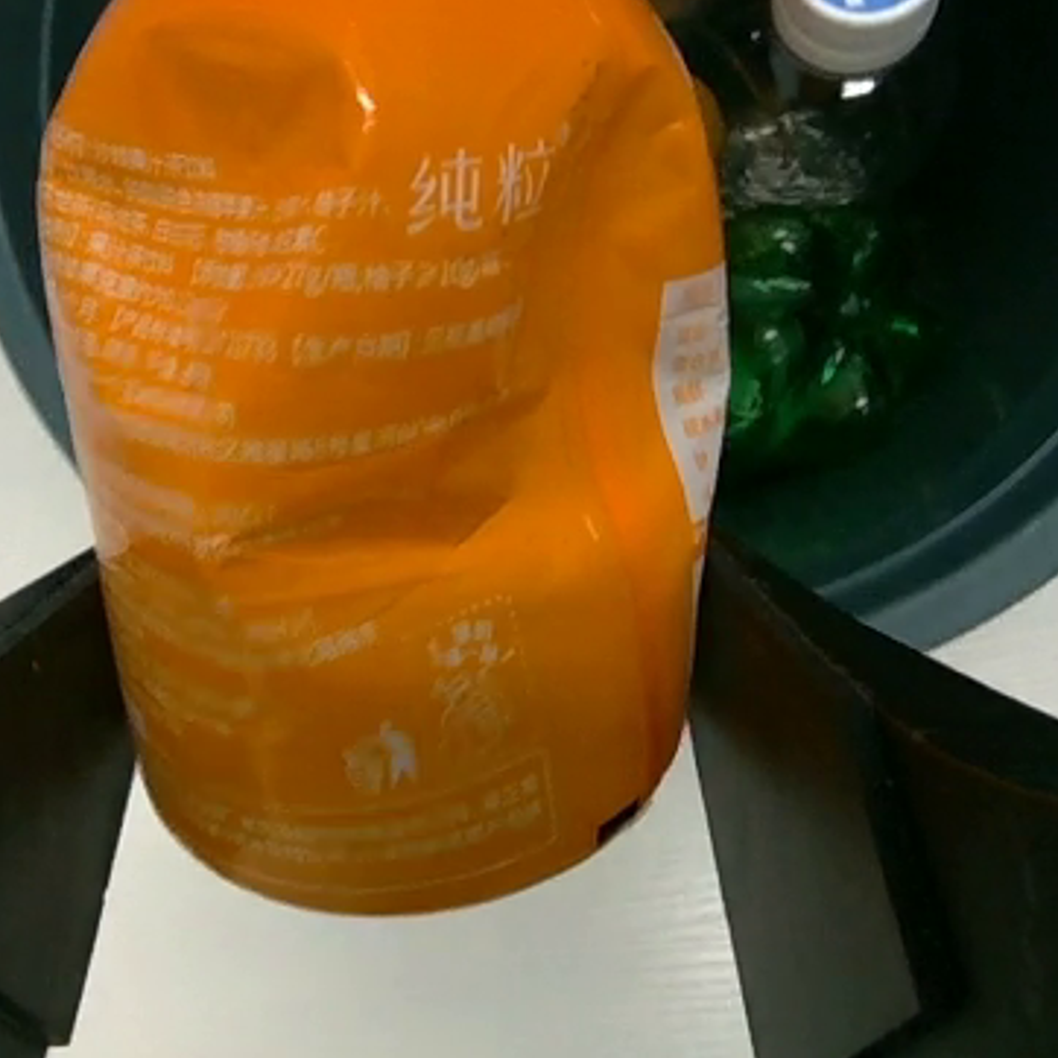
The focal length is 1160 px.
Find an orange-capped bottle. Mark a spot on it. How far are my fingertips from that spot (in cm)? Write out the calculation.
Where the fingertips would meet: at (415, 550), depth ≈ 14.9 cm
Orange-capped bottle: at (381, 244), depth ≈ 9.5 cm
Ahead = object depth - fingertip depth = 9.5 - 14.9 = -5.4 cm
Right of the fingertips ≈ -0.1 cm
Down from the fingertips ≈ -3.2 cm
Straight-line distance = √(ahead² + right² + down²) = √((-5.4)² + (-0.1)² + (-3.2)²) = 6.3 cm
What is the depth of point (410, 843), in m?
0.12
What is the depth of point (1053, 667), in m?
0.40
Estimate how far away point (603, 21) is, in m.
0.10
